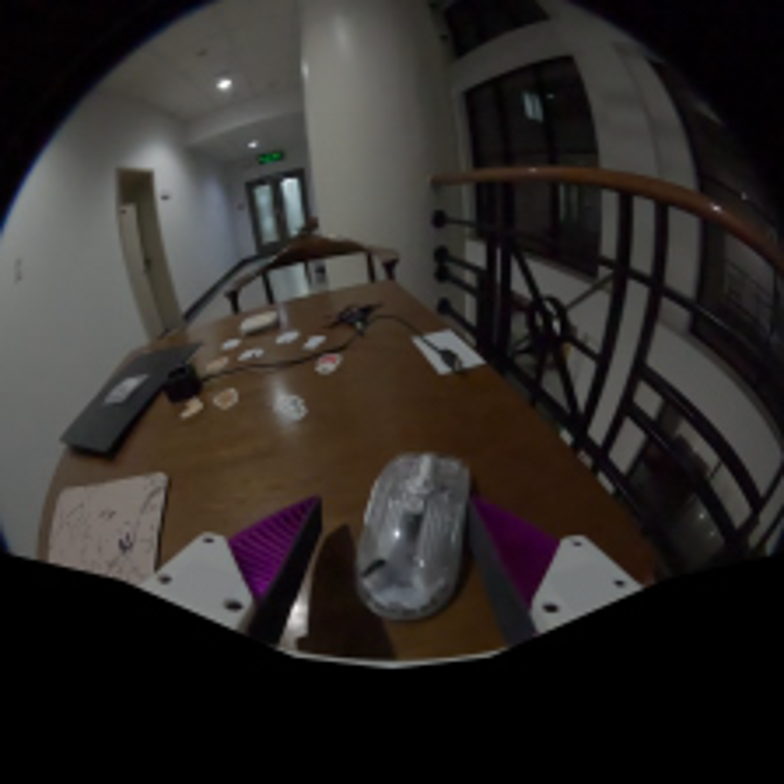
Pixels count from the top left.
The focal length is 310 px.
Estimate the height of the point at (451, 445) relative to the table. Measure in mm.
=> Its height is 0 millimeters.
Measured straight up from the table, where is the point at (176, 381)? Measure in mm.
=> Its height is 27 millimeters.
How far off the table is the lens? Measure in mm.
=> The camera is at 190 millimeters.
